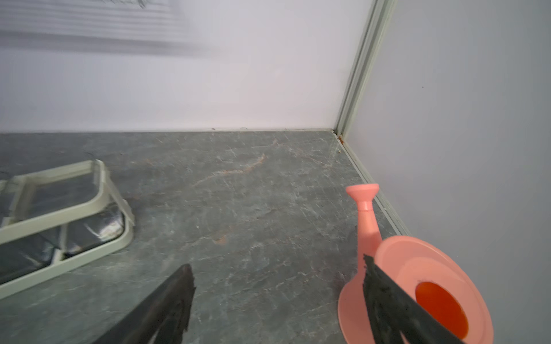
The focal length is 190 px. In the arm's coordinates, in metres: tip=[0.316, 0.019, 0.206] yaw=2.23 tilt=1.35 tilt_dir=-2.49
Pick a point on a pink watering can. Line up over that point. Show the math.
Pink watering can: pixel (425, 273)
Spot straight below the gripper: below the image
Error right in the image ≈ 0.146 m
Error up in the image ≈ 0.043 m
Image right, in the arm's axes = (cos(yaw), sin(yaw)) = (cos(2.23), sin(2.23)) = (-0.612, 0.790)
Image up, in the arm's axes = (-sin(yaw), cos(yaw)) = (-0.790, -0.612)
Move = error right * image right + error up * image up = 0.146 * (-0.612, 0.790) + 0.043 * (-0.790, -0.612) = (-0.123, 0.089) m
Goal = tip + move = (0.316, 0.019) + (-0.123, 0.089) = (0.193, 0.108) m
Length of the move = sqrt((-0.123)^2 + 0.089^2) = 0.152 m
Lined up to begin with (within 0.02 m)? 0.152 >= 0.02, so no
